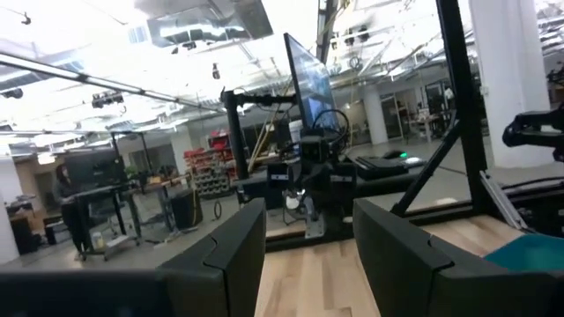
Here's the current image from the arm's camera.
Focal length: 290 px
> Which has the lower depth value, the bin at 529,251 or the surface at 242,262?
the surface at 242,262
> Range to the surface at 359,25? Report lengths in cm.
491.5 centimeters
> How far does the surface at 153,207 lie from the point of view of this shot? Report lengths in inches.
186.1 inches
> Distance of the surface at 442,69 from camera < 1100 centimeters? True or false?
true
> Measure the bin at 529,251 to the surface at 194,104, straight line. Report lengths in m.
5.389 meters
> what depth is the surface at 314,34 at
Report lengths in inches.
188.3 inches
